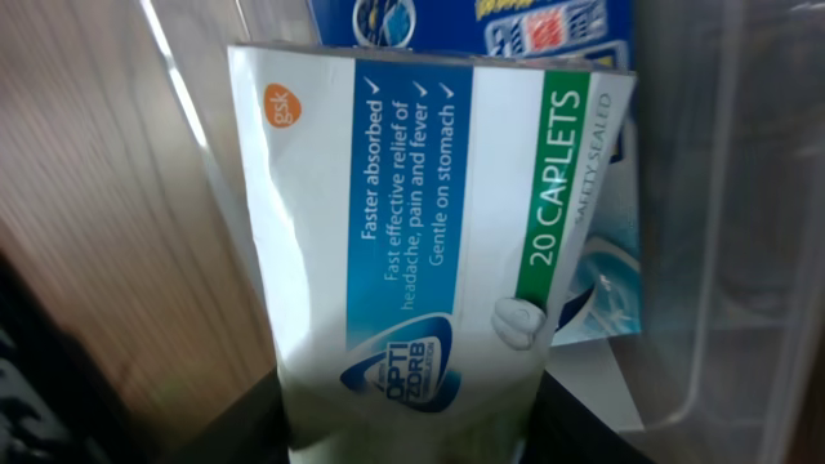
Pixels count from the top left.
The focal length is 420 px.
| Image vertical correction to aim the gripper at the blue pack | up |
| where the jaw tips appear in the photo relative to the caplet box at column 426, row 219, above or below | below |
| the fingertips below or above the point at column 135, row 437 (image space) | above |
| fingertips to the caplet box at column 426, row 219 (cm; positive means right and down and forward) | [0.3, -4.9, -1.9] |
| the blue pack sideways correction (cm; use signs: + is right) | 2.0 |
